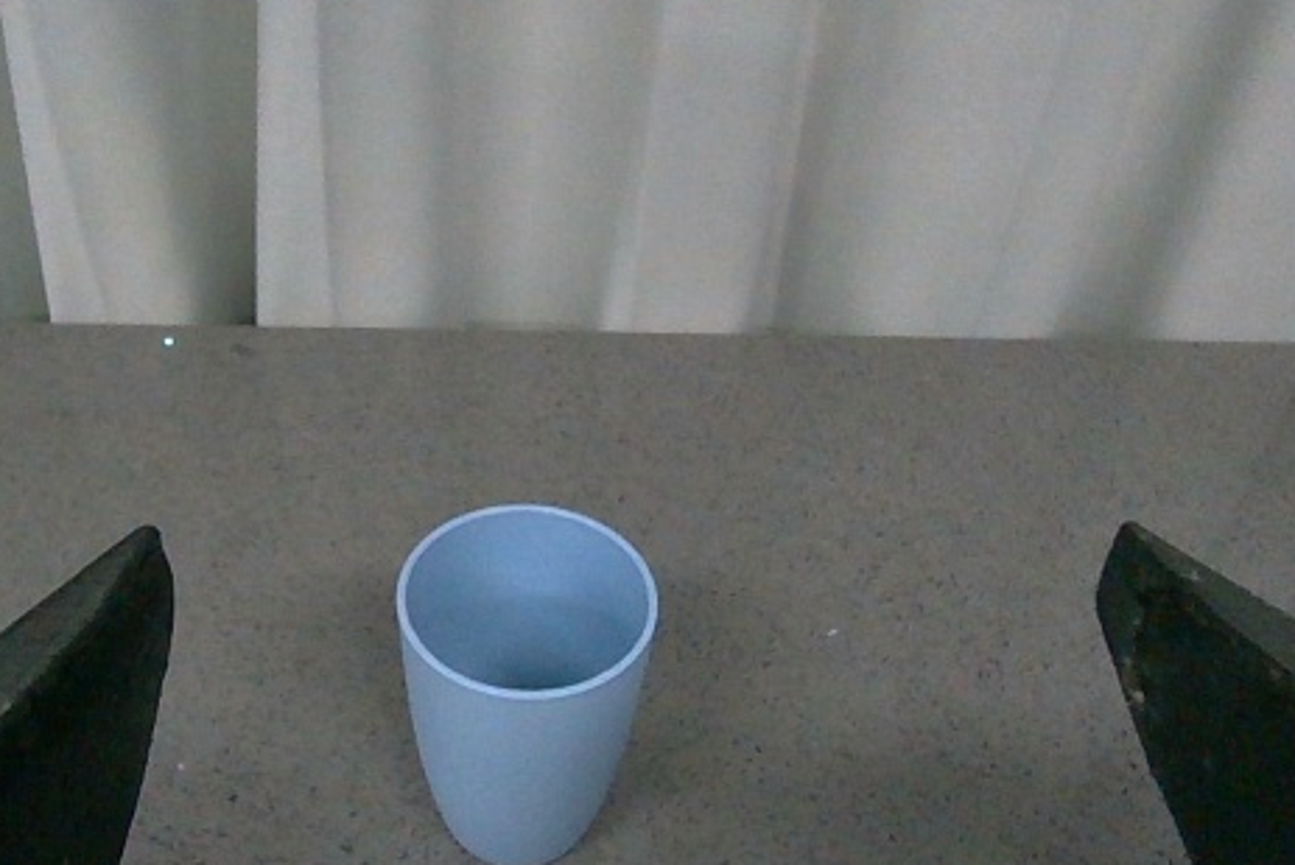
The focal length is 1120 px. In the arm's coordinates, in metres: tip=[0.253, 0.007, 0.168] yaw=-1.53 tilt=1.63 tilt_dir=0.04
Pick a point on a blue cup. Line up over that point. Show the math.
Blue cup: at (524, 597)
Going straight down, the gripper lands: below the picture
Offset right in the picture ≈ -0.002 m
Offset up in the picture ≈ 0.226 m
Picture right, in the arm's axes = (cos(yaw), sin(yaw)) = (cos(-1.53), sin(-1.53)) = (0.041, -0.999)
Picture up, in the arm's axes = (-sin(yaw), cos(yaw)) = (0.999, 0.041)
Move = offset right × picture right + offset up × picture up = -0.002 × (0.041, -0.999) + 0.226 × (0.999, 0.041) = (0.226, 0.011) m
New position = tip + move = (0.253, 0.007) + (0.226, 0.011) = (0.479, 0.018) m
Length of the move = √(0.226² + 0.011²) = 0.226 m
Lined up to begin with (within 0.02 m)? 0.226 ≥ 0.02, so no
